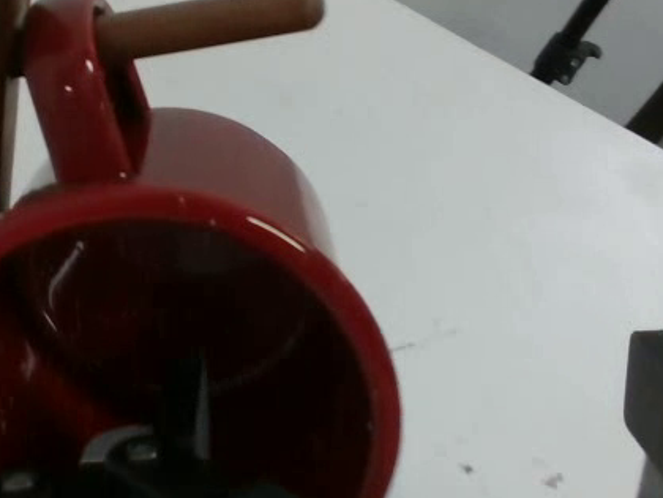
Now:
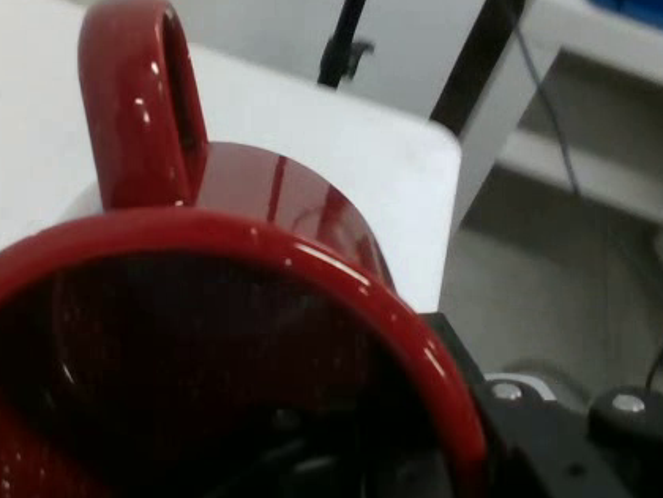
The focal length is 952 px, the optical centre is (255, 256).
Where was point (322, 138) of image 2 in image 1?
[553, 147]
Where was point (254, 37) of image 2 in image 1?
[444, 14]
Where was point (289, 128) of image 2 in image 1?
[518, 129]
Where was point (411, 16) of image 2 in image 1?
[626, 24]
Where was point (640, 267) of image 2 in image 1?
out of view
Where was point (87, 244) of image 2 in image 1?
moved
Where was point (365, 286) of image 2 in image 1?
moved
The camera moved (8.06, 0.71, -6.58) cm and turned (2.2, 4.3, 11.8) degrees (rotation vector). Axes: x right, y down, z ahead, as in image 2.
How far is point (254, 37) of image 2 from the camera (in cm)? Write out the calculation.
Match in image 1: (444, 14)
Lens distortion: small
With the camera's turn undone = (444, 14) rotated by (-2.2, -4.3, -11.8) degrees = (321, 29)
Parallax in x = 321 - 254 = 67 px
Pixels from centre = 321 - 255 = 66 px
Depth = (focal length * move right - pixels from centre * move ahead) / parallax = (952 * 8.06 - 66 * (-6.58)) / 67 = (7673.12 - (-434.28)) / 67 = 8107.4 / 67 = 121.0 cm
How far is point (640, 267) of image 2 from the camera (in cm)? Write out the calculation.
Match in image 1: out of view, so can't triangulate
Depth: about 150.7 cm
